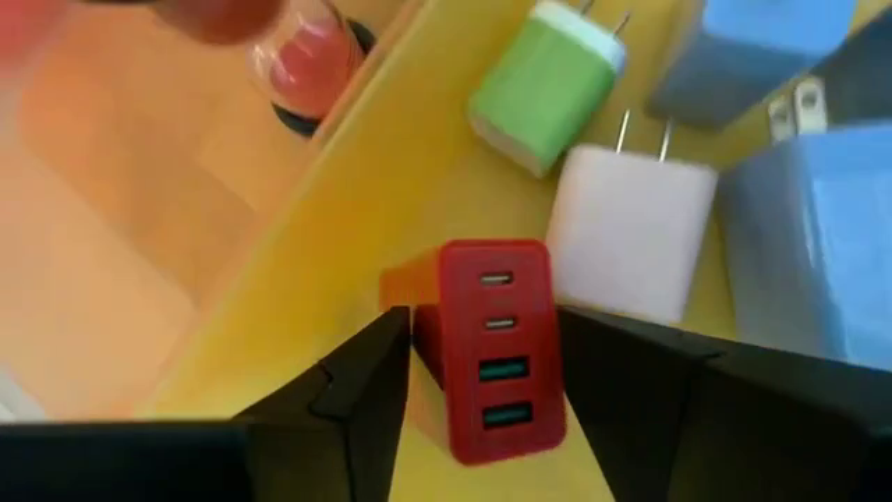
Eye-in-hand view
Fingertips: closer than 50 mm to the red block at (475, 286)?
Yes
